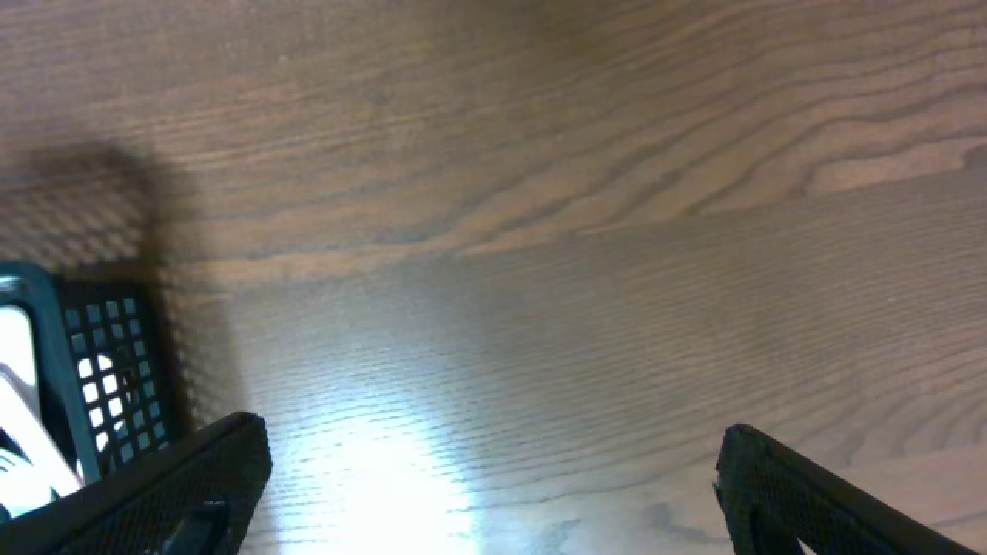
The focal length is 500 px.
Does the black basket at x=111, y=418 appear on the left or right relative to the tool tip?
left
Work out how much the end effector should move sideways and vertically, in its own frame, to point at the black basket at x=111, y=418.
18.8 centimetres left, 9.6 centimetres down
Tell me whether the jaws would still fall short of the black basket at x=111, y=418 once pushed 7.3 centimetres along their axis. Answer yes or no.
Yes
